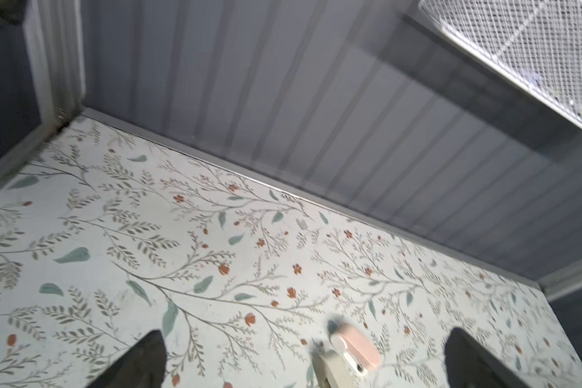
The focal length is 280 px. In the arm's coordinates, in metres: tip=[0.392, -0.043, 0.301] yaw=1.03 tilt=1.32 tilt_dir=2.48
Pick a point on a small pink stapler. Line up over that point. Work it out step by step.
Small pink stapler: pixel (356, 346)
Spot straight below the gripper: below the picture
Gap right in the picture ~ 0.195 m
Gap up in the picture ~ 0.108 m
Picture right, in the arm's axes = (cos(yaw), sin(yaw)) = (cos(1.03), sin(1.03)) = (0.515, 0.857)
Picture up, in the arm's axes = (-sin(yaw), cos(yaw)) = (-0.857, 0.515)
Move = gap right * picture right + gap up * picture up = 0.195 * (0.515, 0.857) + 0.108 * (-0.857, 0.515) = (0.008, 0.223) m
Target = tip + move = (0.392, -0.043) + (0.008, 0.223) = (0.400, 0.180) m
Distance to move = sqrt(0.008**2 + 0.223**2) = 0.223 m
Already lined up (within 0.02 m)? 0.223 >= 0.02, so no
